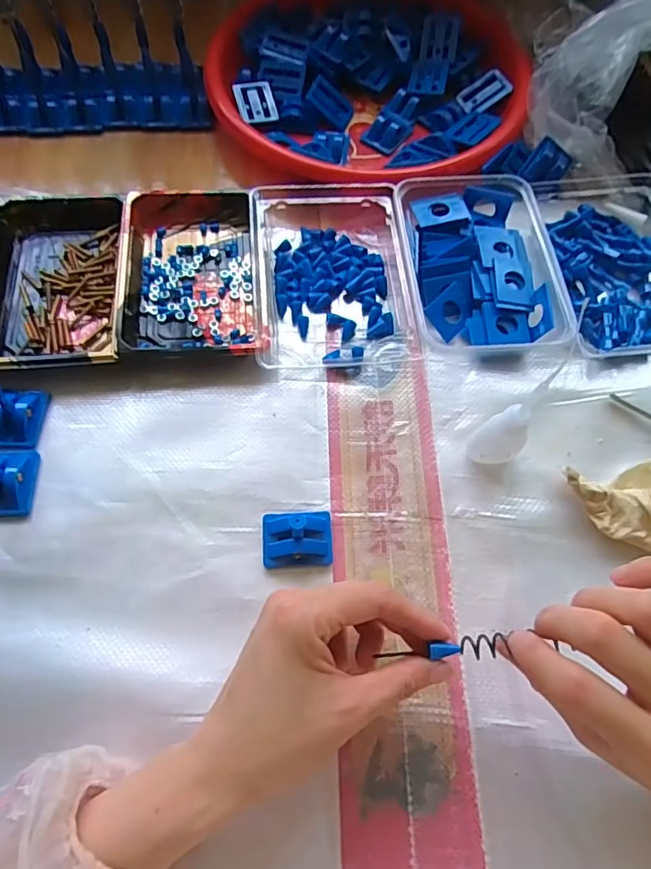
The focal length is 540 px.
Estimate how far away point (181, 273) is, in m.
0.41
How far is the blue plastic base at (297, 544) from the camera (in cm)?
34.1
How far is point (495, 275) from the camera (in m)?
0.41
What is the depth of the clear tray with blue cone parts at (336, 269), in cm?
42.4
